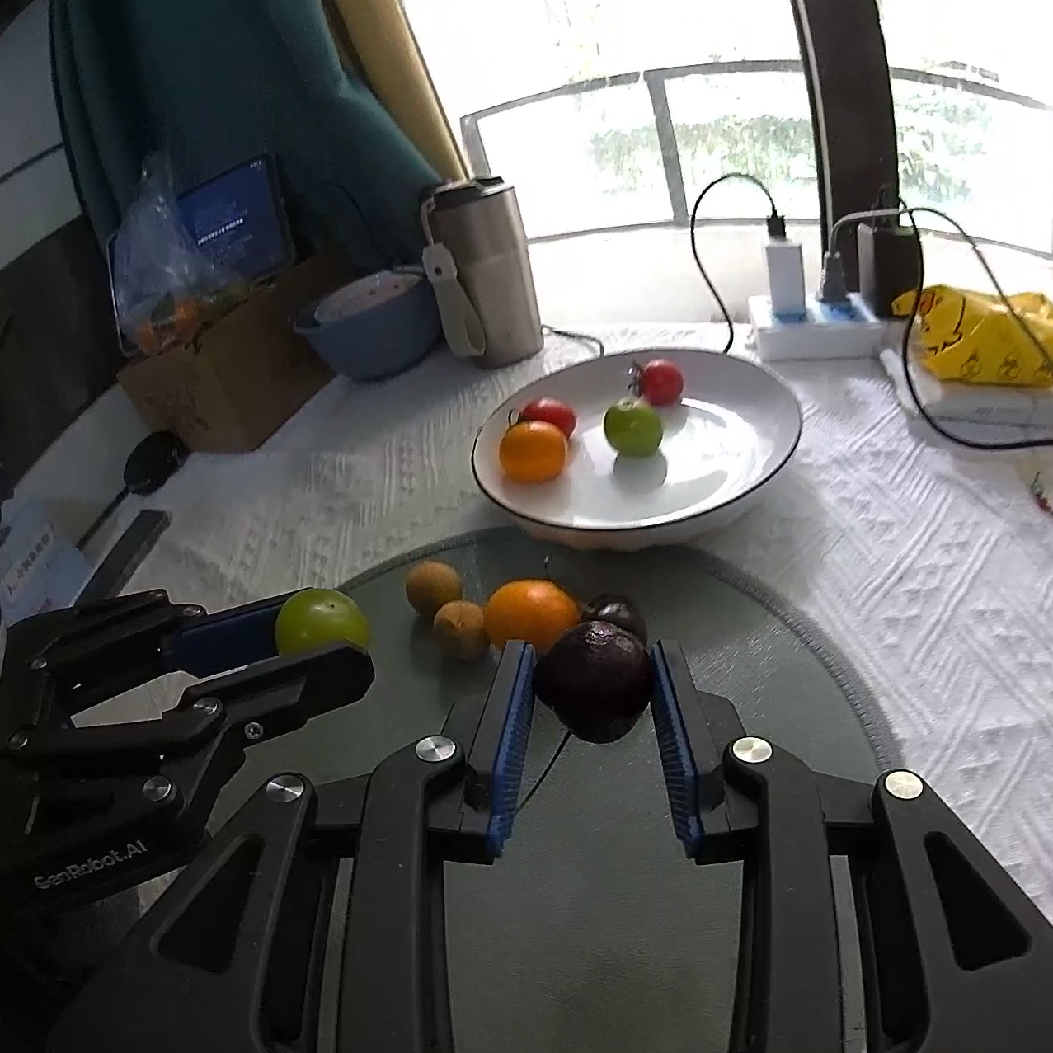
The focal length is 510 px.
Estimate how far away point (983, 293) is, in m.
0.233
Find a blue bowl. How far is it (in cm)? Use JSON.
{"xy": [375, 328], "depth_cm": 40.3}
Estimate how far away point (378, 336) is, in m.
0.412
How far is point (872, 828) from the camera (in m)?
0.060
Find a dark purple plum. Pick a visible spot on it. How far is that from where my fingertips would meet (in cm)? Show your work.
Where the fingertips would meet: at (593, 660), depth ~ 12.9 cm
Dark purple plum: at (595, 680), depth ~ 10.8 cm
Ahead = object depth - fingertip depth = 10.8 - 12.9 = -2.1 cm
Right of the fingertips ~ 0.0 cm
Down from the fingertips ~ -0.1 cm
Straight-line distance = sqrt(ahead**2 + right**2 + down**2) = sqrt((-2.1)**2 + 0.0**2 + (-0.1)**2) = 2.1 cm
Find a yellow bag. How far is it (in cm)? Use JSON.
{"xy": [1002, 336], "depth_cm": 20.8}
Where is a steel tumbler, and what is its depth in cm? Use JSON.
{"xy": [486, 275], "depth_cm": 36.3}
